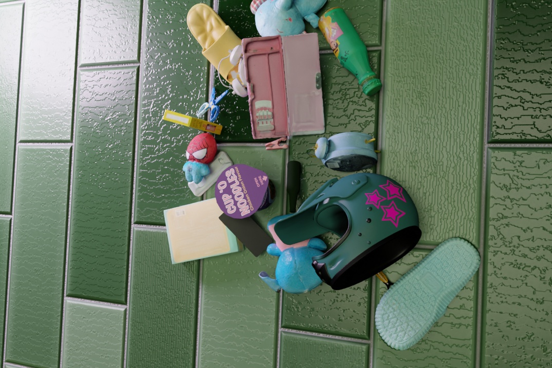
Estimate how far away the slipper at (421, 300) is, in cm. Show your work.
Opposite edges: (469, 242), (382, 339)
True span parallel to the image plane ~ 27.4 cm
Apparent span = sqrt((469 - 382)**2 + (339 - 242)**2) = 130 px
Focal length ~ 470 px
Depth = focal length * true span / apparent span = 470 * 27.4 / 130 = 99.1 cm
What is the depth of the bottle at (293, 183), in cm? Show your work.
Opposite edges: (294, 160), (292, 213)
True span parallel to the image plane ~ 12.3 cm
Apparent span = sqrt((294 - 292)**2 + (213 - 160)**2) = 53 px
Depth = focal length * true span / apparent span = 470 * 12.3 / 53 = 109.1 cm
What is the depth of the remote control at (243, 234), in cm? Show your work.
Opposite edges: (222, 213), (262, 253)
True span parallel to the image plane ~ 13.7 cm
Apparent span = sqrt((262 - 222)**2 + (253 - 213)**2) = 57 px
Depth = focal length * true span / apparent span = 470 * 13.7 / 57 = 113.0 cm
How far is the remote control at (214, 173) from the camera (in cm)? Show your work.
Opposite edges: (192, 192), (228, 156)
True span parallel to the image plane ~ 13.1 cm
Apparent span = sqrt((228 - 192)**2 + (192 - 156)**2) = 51 px
Depth = focal length * true span / apparent span = 470 * 13.1 / 51 = 120.7 cm
